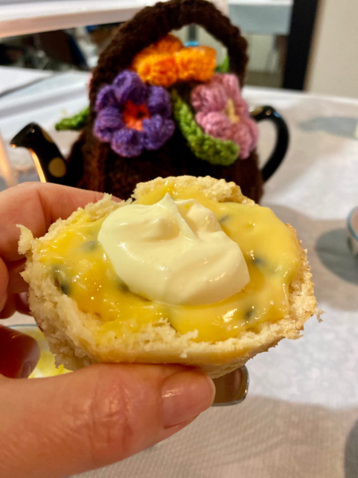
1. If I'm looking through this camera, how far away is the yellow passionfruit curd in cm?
11 centimetres.
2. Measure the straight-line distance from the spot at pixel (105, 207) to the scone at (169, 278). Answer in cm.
4 centimetres.
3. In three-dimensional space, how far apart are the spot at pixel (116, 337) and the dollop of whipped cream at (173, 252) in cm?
2 centimetres.
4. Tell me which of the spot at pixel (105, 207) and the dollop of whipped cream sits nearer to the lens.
The dollop of whipped cream.
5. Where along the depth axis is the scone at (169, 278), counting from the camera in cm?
11 centimetres.
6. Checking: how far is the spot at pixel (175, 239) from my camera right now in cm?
12 centimetres.
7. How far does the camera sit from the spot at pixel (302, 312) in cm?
11 centimetres.
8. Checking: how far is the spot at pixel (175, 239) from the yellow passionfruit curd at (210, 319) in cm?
2 centimetres.
